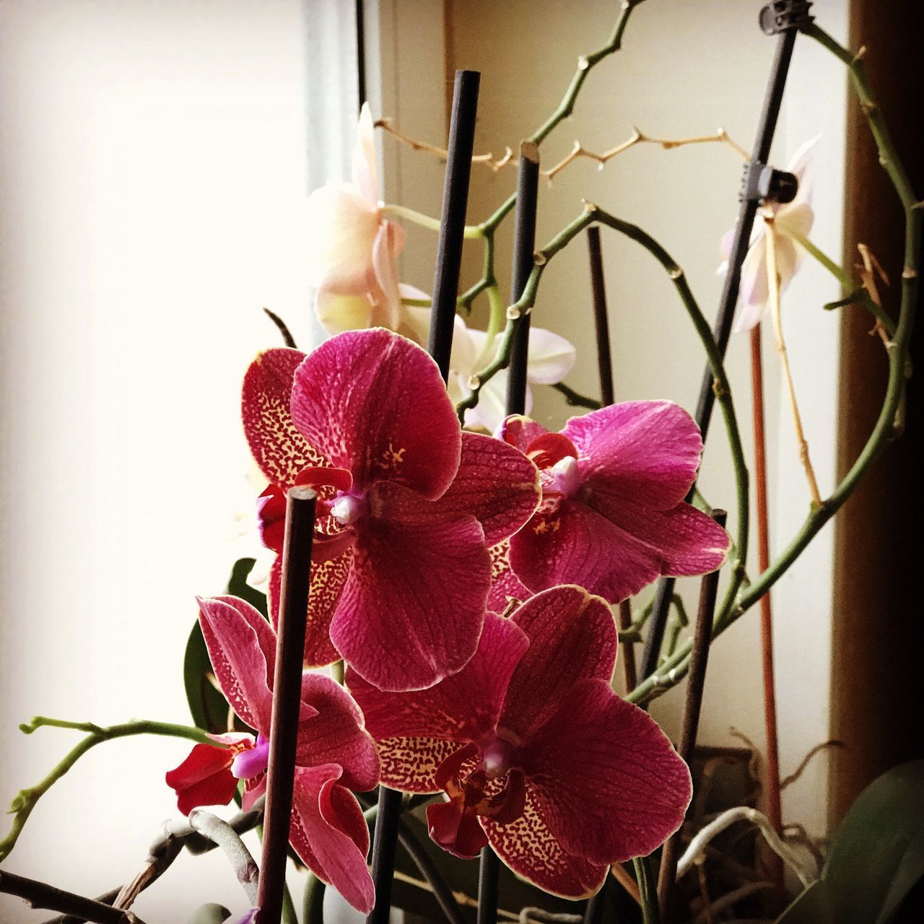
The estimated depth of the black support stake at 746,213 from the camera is 0.428 metres.
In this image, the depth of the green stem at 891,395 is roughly 0.479 metres.
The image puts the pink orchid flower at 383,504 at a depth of 0.312 metres.
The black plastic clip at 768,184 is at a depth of 0.432 metres.
